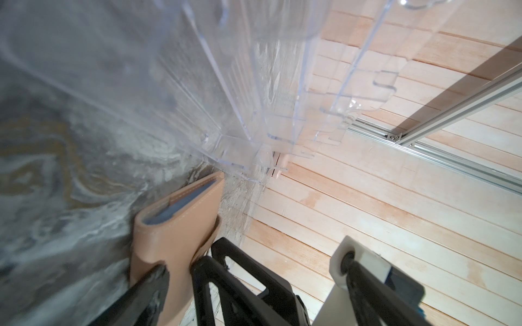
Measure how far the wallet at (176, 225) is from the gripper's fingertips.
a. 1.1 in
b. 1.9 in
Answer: b.
